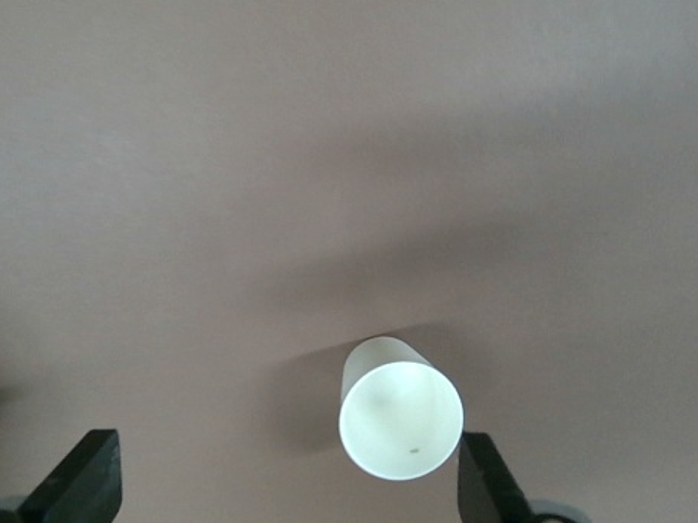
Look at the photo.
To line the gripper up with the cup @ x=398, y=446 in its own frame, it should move 5.8 centimeters right and 8.9 centimeters down.
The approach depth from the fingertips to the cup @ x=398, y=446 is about 20.8 centimeters.
